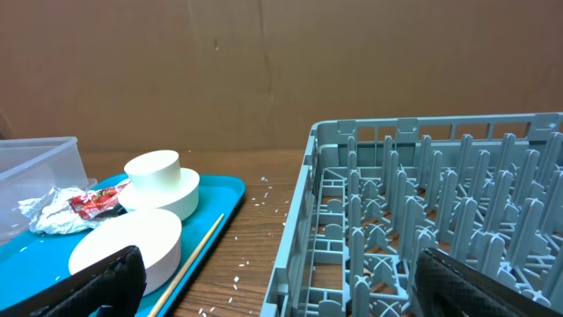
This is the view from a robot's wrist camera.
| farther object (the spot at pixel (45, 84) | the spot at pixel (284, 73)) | The spot at pixel (45, 84). |
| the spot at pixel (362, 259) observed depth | 255 mm. |
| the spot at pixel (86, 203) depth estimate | 431 mm. |
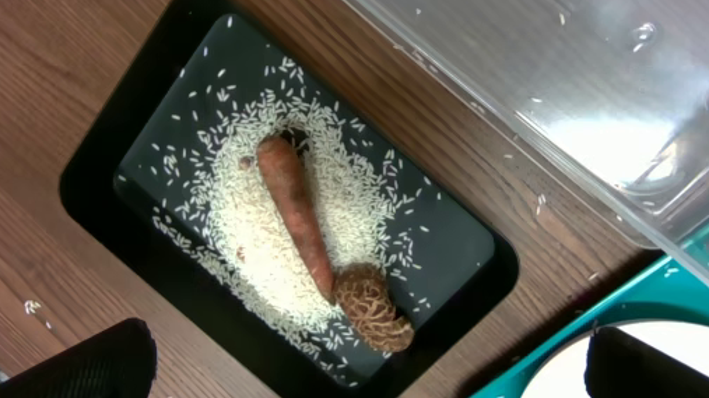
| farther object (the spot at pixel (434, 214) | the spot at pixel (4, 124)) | The spot at pixel (4, 124). |
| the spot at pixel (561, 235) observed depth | 299 mm. |
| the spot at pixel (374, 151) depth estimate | 307 mm. |
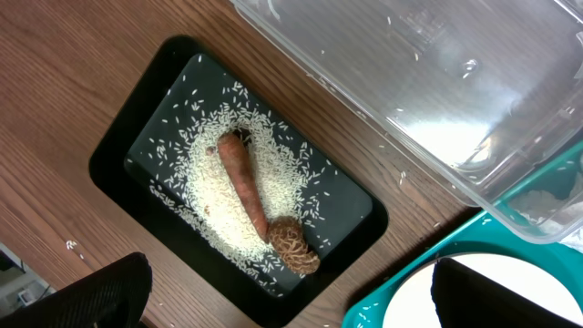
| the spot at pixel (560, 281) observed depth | 294 mm. |
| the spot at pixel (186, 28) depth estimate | 303 mm. |
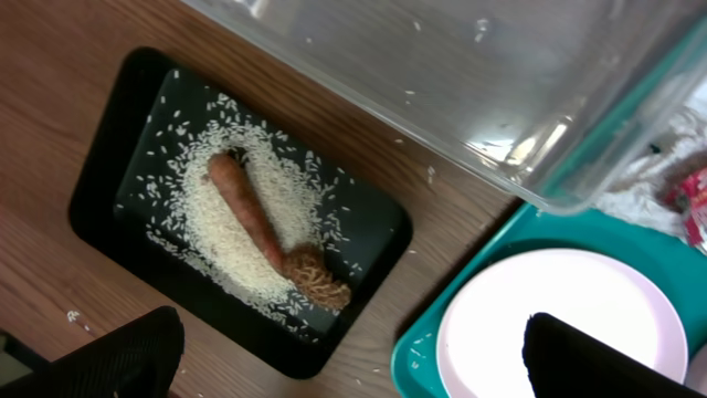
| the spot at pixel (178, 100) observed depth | 323 mm. |
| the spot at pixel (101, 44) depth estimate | 328 mm. |
